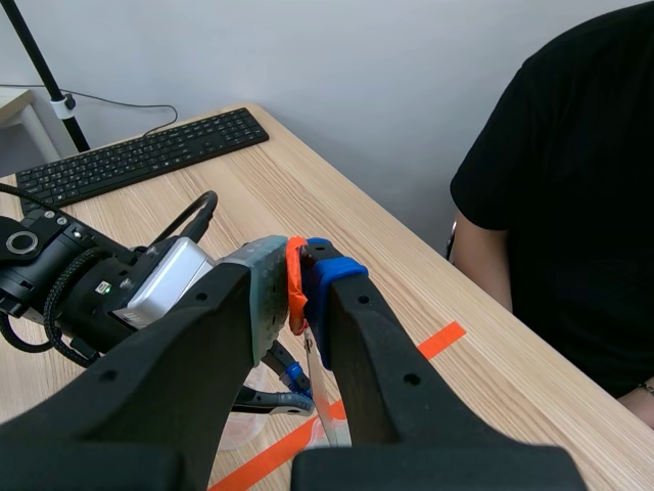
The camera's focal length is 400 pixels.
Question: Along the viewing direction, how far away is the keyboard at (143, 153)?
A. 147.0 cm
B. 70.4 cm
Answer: B. 70.4 cm

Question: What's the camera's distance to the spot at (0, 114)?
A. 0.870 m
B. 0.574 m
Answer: A. 0.870 m

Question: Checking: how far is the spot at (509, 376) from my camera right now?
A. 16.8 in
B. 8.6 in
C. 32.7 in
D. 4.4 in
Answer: A. 16.8 in

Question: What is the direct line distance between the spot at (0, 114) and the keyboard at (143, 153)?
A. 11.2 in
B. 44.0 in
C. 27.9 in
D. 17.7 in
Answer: D. 17.7 in

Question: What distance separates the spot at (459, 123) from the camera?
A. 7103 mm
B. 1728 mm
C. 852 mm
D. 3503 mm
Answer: C. 852 mm

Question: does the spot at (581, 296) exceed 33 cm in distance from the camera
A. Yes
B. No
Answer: A. Yes

